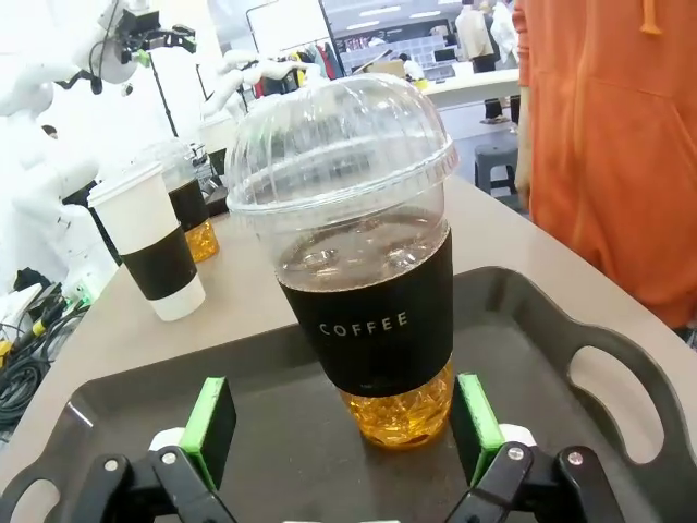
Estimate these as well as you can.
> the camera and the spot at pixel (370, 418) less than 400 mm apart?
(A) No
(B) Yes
B
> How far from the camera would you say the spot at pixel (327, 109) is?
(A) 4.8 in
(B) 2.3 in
A
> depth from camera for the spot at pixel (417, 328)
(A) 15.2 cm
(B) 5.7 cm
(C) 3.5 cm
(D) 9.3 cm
A
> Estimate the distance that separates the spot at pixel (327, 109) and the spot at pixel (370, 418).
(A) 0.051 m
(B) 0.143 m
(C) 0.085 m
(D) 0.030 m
B
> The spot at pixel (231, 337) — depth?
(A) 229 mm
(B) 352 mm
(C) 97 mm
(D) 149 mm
B
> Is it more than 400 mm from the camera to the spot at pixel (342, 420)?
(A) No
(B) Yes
A
